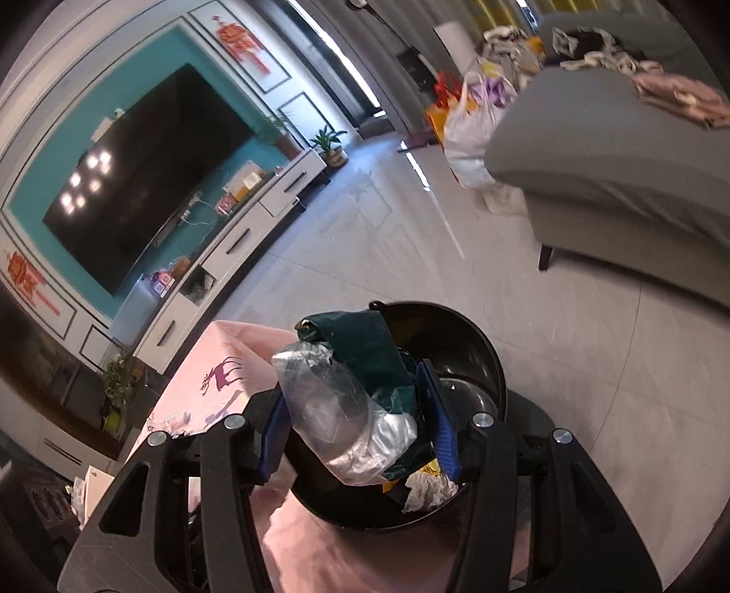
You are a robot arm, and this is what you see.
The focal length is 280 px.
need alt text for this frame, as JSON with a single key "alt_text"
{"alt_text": "Tilted wrist-camera view of a gripper over a black bin in a living room, with a TV on a teal wall and a gray sofa."}
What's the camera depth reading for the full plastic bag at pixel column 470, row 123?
The camera is 25.3 inches from the full plastic bag at pixel column 470, row 123.
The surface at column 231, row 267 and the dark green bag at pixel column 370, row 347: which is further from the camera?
The surface at column 231, row 267, it's more distant.
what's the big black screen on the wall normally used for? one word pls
Watching
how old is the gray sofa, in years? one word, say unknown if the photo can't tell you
Unknown
